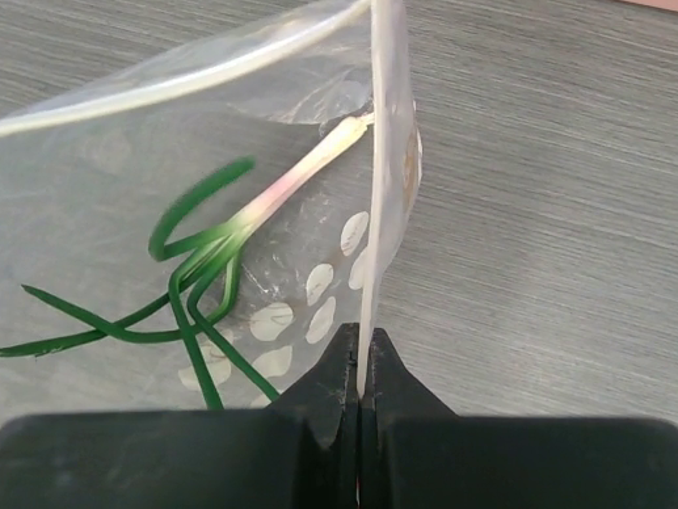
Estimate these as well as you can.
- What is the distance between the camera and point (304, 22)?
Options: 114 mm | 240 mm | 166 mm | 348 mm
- 348 mm
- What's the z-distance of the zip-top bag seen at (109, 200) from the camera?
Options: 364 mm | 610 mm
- 364 mm
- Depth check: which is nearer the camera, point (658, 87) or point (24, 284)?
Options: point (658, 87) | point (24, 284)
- point (658, 87)
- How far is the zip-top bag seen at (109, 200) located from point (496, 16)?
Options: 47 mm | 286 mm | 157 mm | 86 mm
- 286 mm
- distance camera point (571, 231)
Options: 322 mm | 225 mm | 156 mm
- 322 mm
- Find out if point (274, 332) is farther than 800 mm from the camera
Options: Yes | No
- No
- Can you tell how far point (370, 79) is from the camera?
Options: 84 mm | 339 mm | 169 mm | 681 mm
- 339 mm
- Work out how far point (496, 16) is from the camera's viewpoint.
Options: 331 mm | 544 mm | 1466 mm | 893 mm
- 331 mm
